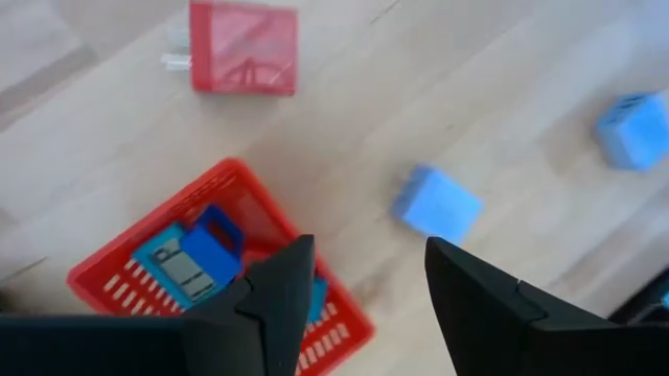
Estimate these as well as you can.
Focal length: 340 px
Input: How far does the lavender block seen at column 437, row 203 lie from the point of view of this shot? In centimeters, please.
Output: 26 centimeters
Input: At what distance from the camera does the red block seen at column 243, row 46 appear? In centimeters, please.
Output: 18 centimeters
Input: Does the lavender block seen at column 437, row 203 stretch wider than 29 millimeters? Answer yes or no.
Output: Yes
